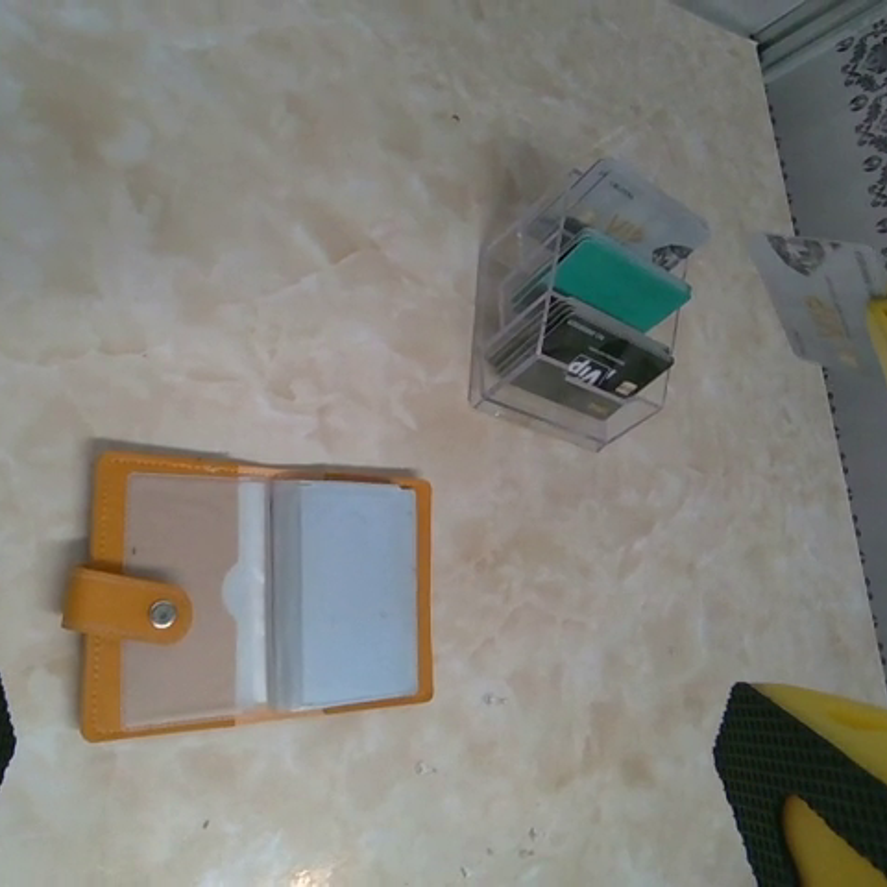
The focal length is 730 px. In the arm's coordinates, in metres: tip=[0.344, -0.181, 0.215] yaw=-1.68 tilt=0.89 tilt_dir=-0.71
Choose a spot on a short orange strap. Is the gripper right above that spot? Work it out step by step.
Short orange strap: pixel (109, 605)
Spot straight below the gripper: (33, 657)
Offset right in the image ≈ 0.020 m
Offset up in the image ≈ 0.018 m
Image right, in the arm's axes = (cos(yaw), sin(yaw)) = (cos(-1.68), sin(-1.68)) = (-0.109, -0.994)
Image up, in the arm's axes = (-sin(yaw), cos(yaw)) = (0.994, -0.109)
Move = offset right × image right + offset up × image up = 0.020 × (-0.109, -0.994) + 0.018 × (0.994, -0.109) = (0.016, -0.022) m
Target = tip + move = (0.344, -0.181) + (0.016, -0.022) = (0.360, -0.203) m
Distance to move = √(0.016² + (-0.022)²) = 0.027 m
Lined up (within 0.02 m)? 0.027 ≥ 0.02, so no
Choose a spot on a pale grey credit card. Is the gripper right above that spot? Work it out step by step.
Pale grey credit card: pixel (821, 281)
Spot straight below the gripper: (33, 657)
Offset right in the image ≈ 0.240 m
Offset up in the image ≈ 0.144 m
Image right, in the arm's axes = (cos(yaw), sin(yaw)) = (cos(-1.68), sin(-1.68)) = (-0.109, -0.994)
Image up, in the arm's axes = (-sin(yaw), cos(yaw)) = (0.994, -0.109)
Move = offset right × image right + offset up × image up = 0.240 × (-0.109, -0.994) + 0.144 × (0.994, -0.109) = (0.117, -0.254) m
Target = tip + move = (0.344, -0.181) + (0.117, -0.254) = (0.461, -0.435) m
Distance to move = √(0.117² + (-0.254)²) = 0.280 m
Lined up (within 0.02 m)? 0.280 ≥ 0.02, so no
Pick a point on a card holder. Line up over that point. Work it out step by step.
Card holder: pixel (243, 592)
Spot straight below the gripper: (33, 657)
Offset right in the image ≈ 0.074 m
Offset up in the image ≈ 0.024 m
Image right, in the arm's axes = (cos(yaw), sin(yaw)) = (cos(-1.68), sin(-1.68)) = (-0.109, -0.994)
Image up, in the arm's axes = (-sin(yaw), cos(yaw)) = (0.994, -0.109)
Move = offset right × image right + offset up × image up = 0.074 × (-0.109, -0.994) + 0.024 × (0.994, -0.109) = (0.016, -0.076) m
Target = tip + move = (0.344, -0.181) + (0.016, -0.076) = (0.360, -0.257) m
Distance to move = √(0.016² + (-0.076)²) = 0.078 m
Lined up before the move (within 0.02 m)? 0.078 ≥ 0.02, so no
